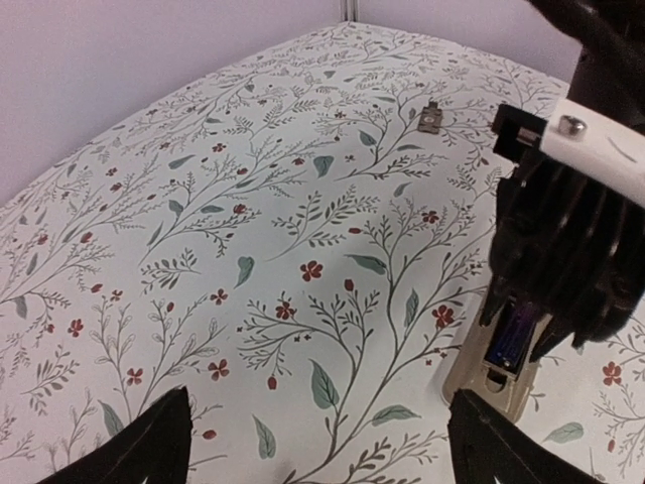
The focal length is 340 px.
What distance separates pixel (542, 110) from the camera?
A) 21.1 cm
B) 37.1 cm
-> B
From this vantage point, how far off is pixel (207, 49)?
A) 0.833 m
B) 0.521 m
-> B
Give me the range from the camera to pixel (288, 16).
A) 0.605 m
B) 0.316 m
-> A
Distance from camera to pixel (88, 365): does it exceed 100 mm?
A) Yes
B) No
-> A
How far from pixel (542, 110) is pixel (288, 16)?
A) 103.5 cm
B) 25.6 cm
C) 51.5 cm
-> C
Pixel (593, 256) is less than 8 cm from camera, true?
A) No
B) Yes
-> B
